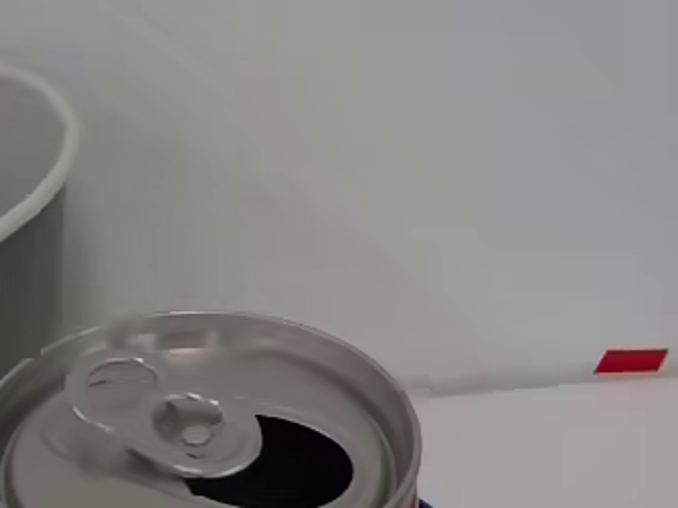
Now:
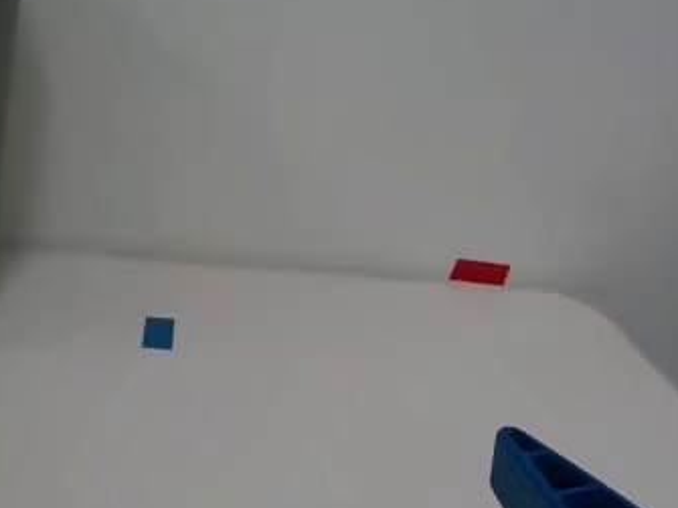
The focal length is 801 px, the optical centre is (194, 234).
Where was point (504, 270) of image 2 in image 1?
[659, 355]
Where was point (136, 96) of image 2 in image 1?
[204, 236]
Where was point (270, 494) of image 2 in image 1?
out of view
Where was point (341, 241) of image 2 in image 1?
[465, 356]
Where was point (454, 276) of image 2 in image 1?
[603, 367]
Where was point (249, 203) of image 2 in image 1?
[354, 333]
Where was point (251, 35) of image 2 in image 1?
[350, 145]
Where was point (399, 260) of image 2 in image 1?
[535, 364]
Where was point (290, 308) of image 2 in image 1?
[427, 473]
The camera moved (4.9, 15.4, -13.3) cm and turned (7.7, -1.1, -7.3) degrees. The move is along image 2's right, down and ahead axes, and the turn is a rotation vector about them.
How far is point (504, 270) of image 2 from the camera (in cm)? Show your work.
Same point in image 1: (659, 355)
Lens distortion: too large to triangulate
Depth ≈ 61.3 cm
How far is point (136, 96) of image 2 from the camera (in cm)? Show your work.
Same point in image 1: (204, 236)
Lens distortion: small
Without the rotation = (204, 236) rotated by (-7.7, 1.1, 7.3) degrees = (212, 346)
Parallax in y = 346 - 96 = 250 px
Pixels from centre = 346 - 234 = 112 px
Depth = (focal length × move down - pixels from centre × move ahead) / parallax = (801 × 15.4 - 112 × (-13.3)) / 250 = (12335.4 - (-1489.6)) / 250 = 13825 / 250 = 55.3 cm
